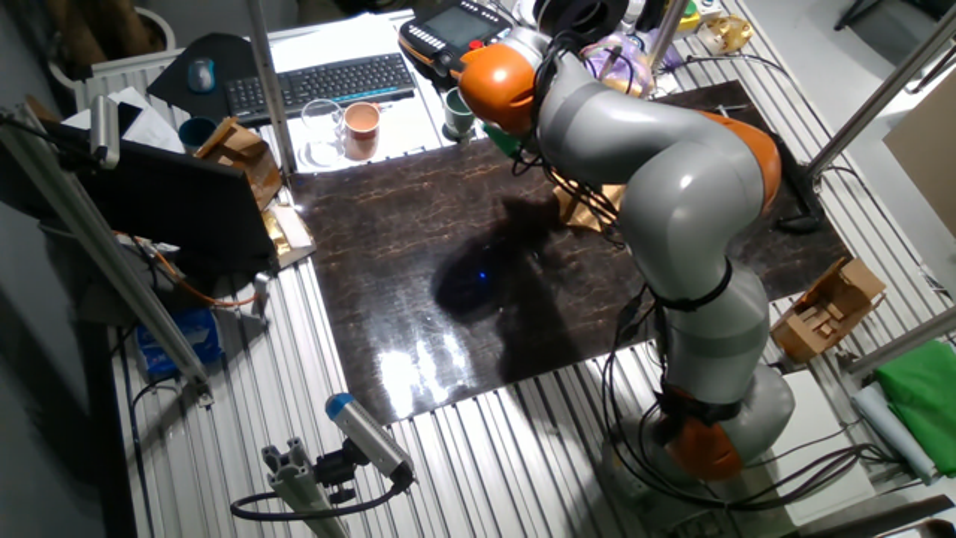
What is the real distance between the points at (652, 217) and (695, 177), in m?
0.066
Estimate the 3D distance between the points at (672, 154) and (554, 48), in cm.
30.6
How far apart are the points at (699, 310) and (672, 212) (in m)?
0.155
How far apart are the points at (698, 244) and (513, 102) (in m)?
0.392
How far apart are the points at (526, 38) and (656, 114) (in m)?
0.277
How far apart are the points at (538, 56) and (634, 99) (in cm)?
21.1
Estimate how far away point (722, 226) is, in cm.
78.2
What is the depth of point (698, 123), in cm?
84.9
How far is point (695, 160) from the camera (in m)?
0.787
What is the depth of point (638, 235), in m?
0.795
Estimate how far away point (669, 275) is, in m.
0.810
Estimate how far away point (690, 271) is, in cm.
80.1
